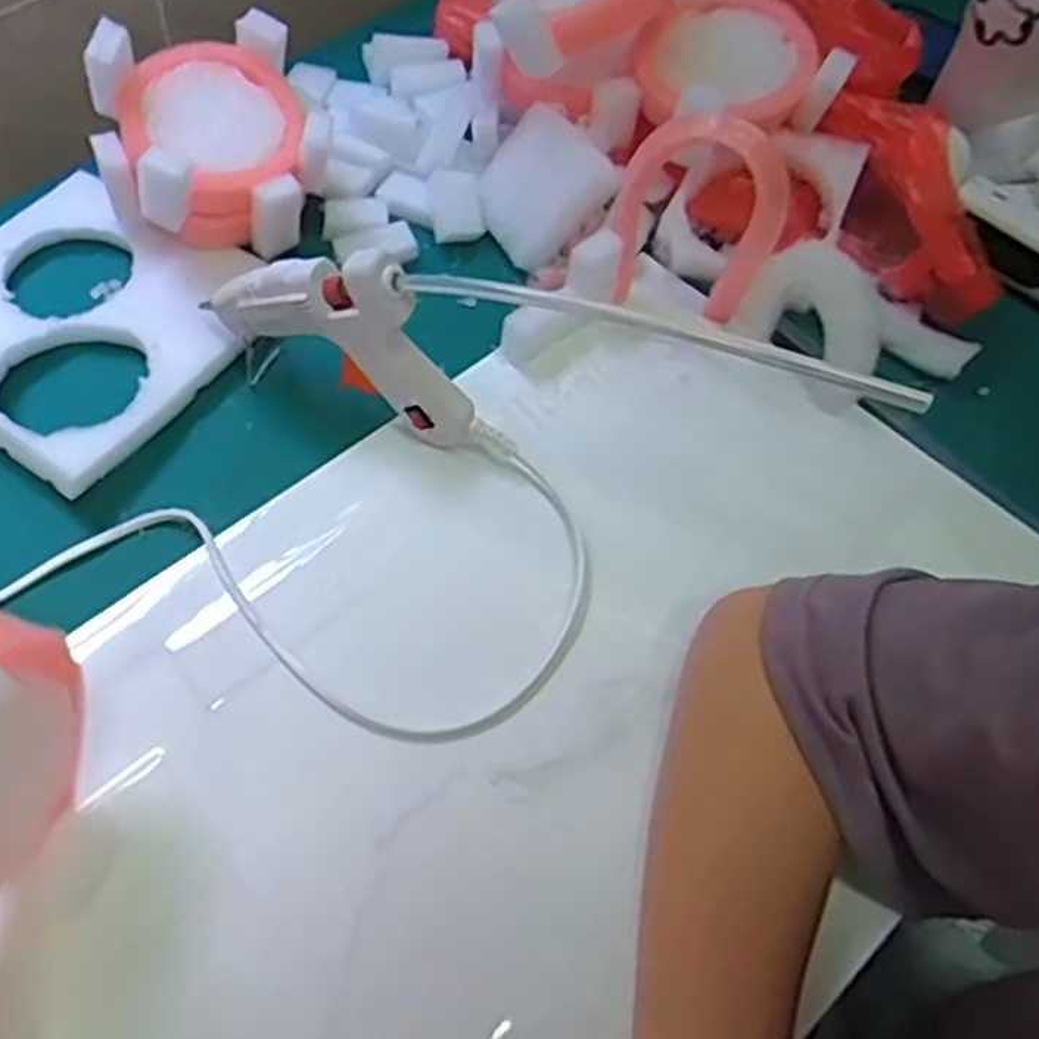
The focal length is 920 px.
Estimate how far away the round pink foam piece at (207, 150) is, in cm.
52.9
